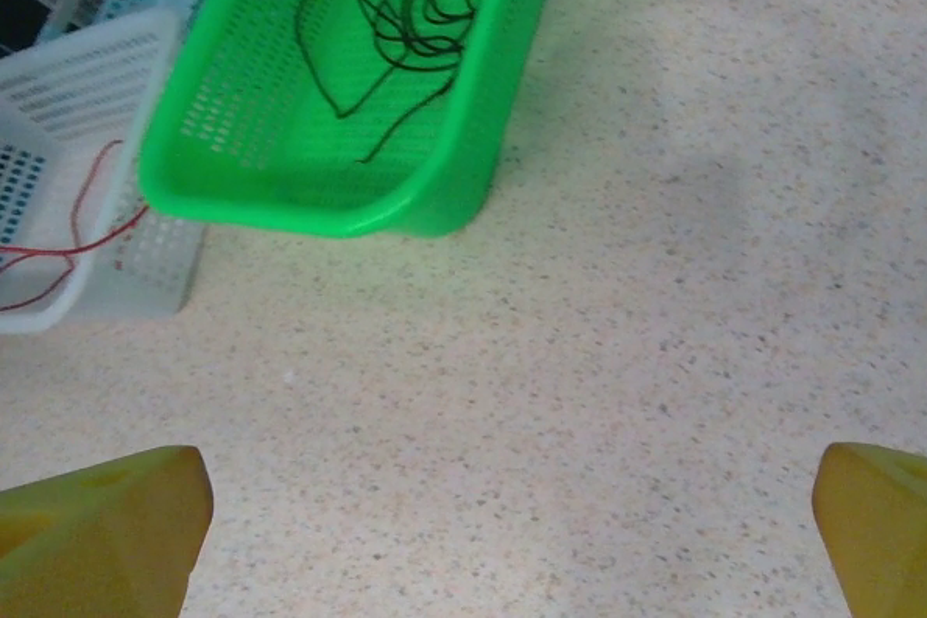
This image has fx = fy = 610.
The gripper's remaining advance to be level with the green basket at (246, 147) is 39.1 cm.
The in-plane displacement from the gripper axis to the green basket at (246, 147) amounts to 20.1 cm to the left and 6.5 cm down.
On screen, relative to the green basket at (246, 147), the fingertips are lower.
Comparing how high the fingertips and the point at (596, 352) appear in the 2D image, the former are lower.
